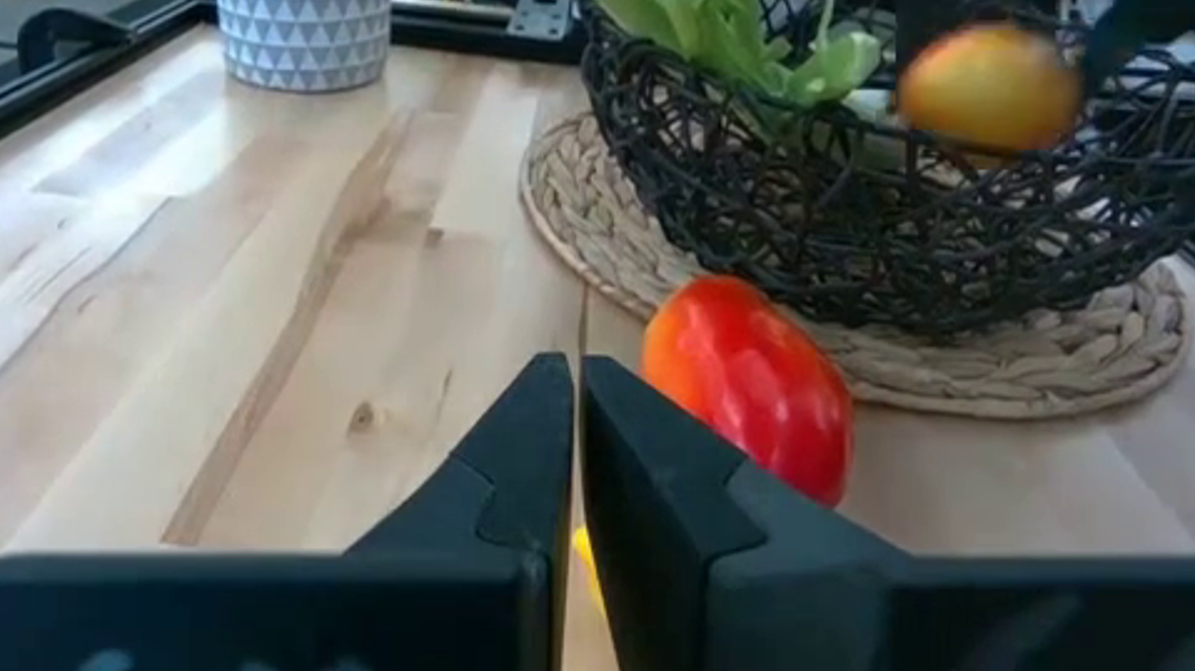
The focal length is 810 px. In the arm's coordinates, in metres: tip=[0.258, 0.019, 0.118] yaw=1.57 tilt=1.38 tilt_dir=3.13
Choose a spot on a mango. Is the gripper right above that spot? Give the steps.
Mango: at (989, 88)
Going straight down, the gripper lands: below the picture
Gap right in the picture: about 0.178 m
Gap up in the picture: about 0.214 m
Picture right, in the arm's axes = (cos(yaw), sin(yaw)) = (cos(1.57), sin(1.57)) = (0.001, 1.000)
Picture up, in the arm's axes = (-sin(yaw), cos(yaw)) = (-1.000, 0.001)
Move = gap right * picture right + gap up * picture up = 0.178 * (0.001, 1.000) + 0.214 * (-1.000, 0.001) = (-0.214, 0.178) m
Target = tip + move = (0.258, 0.019) + (-0.214, 0.178) = (0.044, 0.197) m
Distance to move = sqrt((-0.214)^2 + 0.178^2) = 0.278 m
Lined up (within 0.02 m)? 0.278 >= 0.02, so no
